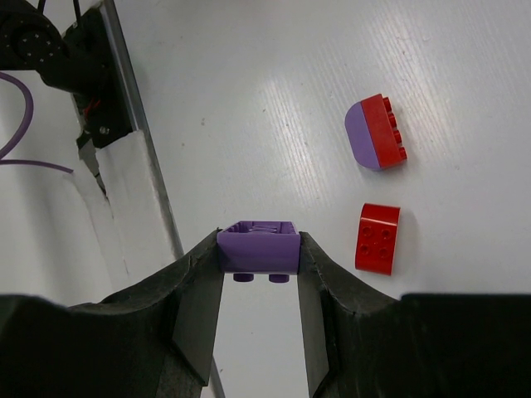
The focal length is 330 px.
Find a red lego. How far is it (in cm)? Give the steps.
Position in the image: (378, 220)
Edge pixels: (372, 271), (381, 206)
Apparent size = sqrt((381 - 372)^2 + (271 - 206)^2) = 66 px
True size: about 5.8 cm
Distance = focal length * true size / apparent size = 330 * 5.8 / 66 = 29.0 cm
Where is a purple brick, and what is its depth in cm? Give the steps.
Position in the image: (357, 126)
Edge pixels: (350, 108), (369, 168)
Apparent size = sqrt((369 - 350)^2 + (168 - 108)^2) = 63 px
True size: about 5.7 cm
Distance = focal length * true size / apparent size = 330 * 5.7 / 63 = 29.9 cm
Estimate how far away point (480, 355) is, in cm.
3.0
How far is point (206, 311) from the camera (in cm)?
10.5
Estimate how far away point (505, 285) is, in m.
0.273
